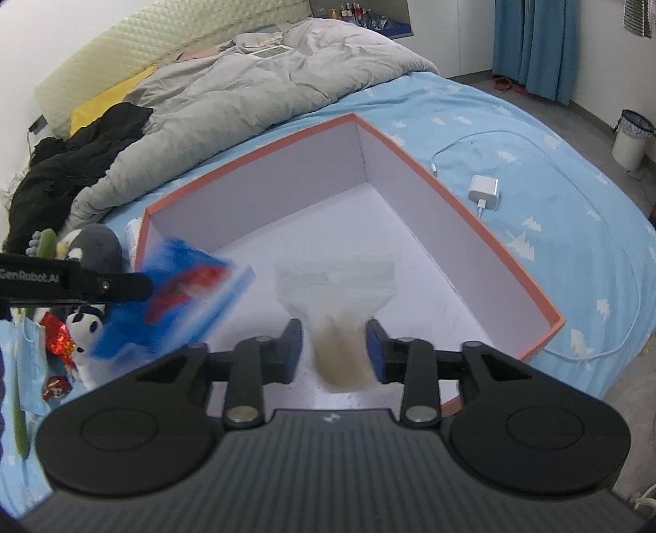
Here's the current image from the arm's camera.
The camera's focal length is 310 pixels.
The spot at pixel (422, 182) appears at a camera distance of 27.1 cm.
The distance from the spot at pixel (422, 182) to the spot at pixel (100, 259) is 48.5 cm.
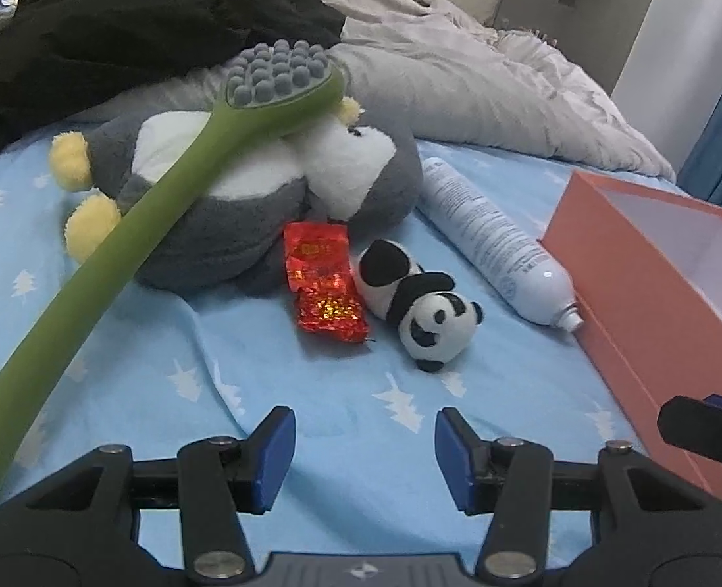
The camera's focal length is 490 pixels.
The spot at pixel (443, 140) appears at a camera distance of 68.6 cm.
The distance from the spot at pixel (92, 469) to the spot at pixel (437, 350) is 28.5 cm.
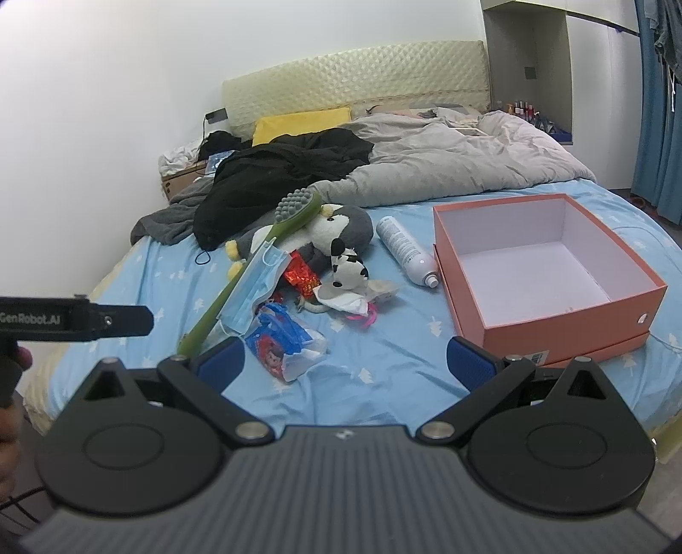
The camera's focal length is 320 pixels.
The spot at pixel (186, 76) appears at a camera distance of 185.7 cm.
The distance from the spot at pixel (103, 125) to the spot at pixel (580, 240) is 213.0 cm.
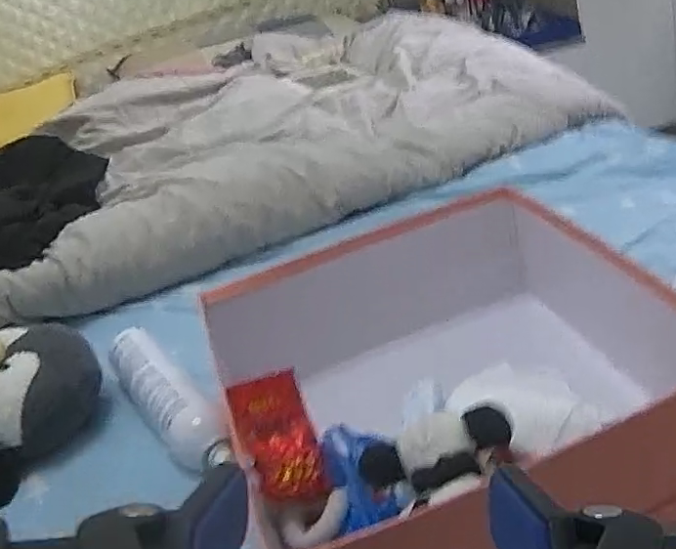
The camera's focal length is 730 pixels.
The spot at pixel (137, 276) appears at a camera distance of 87.9 cm.
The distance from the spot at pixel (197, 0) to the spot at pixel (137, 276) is 140.5 cm.
